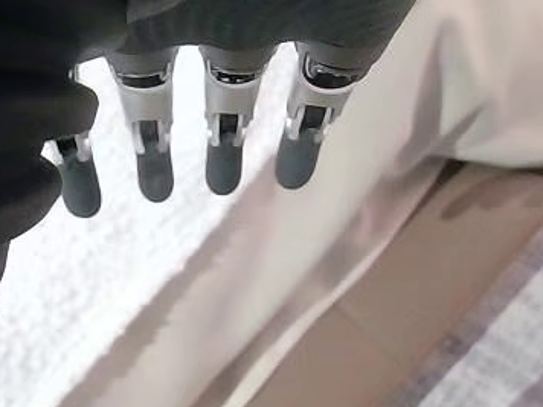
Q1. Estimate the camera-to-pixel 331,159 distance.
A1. About 12.5 inches.

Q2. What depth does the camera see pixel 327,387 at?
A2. About 15.1 inches from the camera.

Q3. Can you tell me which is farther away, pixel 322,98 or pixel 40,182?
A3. That's pixel 322,98.

